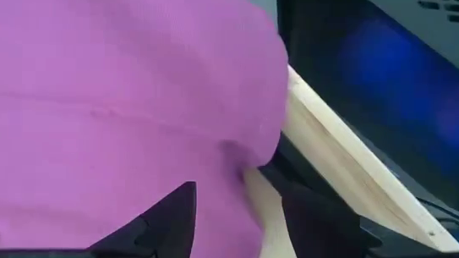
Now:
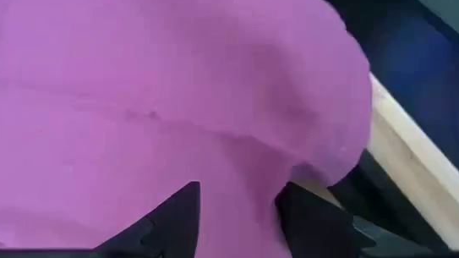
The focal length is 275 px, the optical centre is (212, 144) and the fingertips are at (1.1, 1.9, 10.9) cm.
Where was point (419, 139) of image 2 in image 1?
[331, 118]
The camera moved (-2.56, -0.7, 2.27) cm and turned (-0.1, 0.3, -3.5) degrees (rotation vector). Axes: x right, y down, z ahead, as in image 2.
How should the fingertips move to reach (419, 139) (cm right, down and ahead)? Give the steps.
Match in image 1: (331, 118)
Lens distortion: small
Corrected for the turn = (331, 118) rotated by (0.1, -0.3, 3.5) degrees = (331, 125)
Shift in x = 331 - 419 = -88 px
Pixels from centre = 331 - 212 = 119 px
Depth = (focal length · move right - pixels from centre · move ahead) / shift = (275 · (-2.56) - 119 · 2.27) / (-88) = (-704 - 270.13) / (-88) = -974.13 / (-88) = 11.1 cm
Right of the camera = (x - centre x) · depth / focal length = (419 - 212) · 11.1 / 275 = 8.4 cm
Down from the camera = (y - centre y) · depth / focal length = (139 - 144) · 11.1 / 275 = -0.2 cm
From the fingertips = (right, down, depth) - fingertips = (8.4, -0.2, 11.1) - (1.1, 1.9, 10.9) = (7.3, -2.1, 0.2) cm
Between the fingers? no
